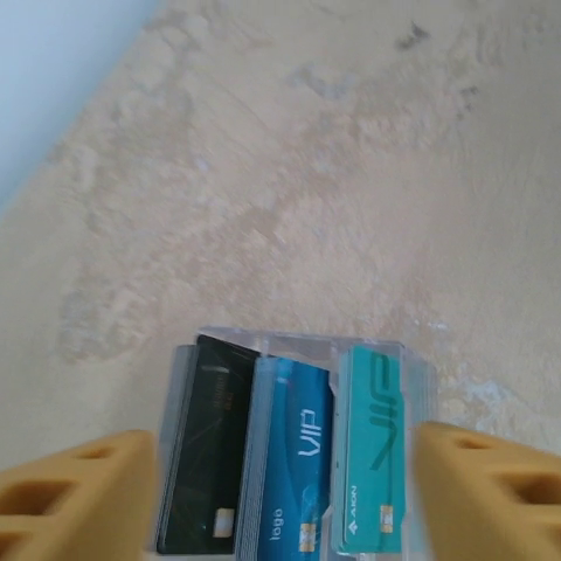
Input: If every pixel's x is replaced by image width minus x, does the black card located at (203, 482) then sit to the left or right of the blue credit card located at (299, 447)? Format: JSON
Output: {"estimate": "right"}
Input: A pointer held at the black card located at (203, 482) should indicate the blue credit card located at (299, 447). Which way in the image does it aim horizontally, right or left? Format: JSON
Output: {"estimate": "right"}
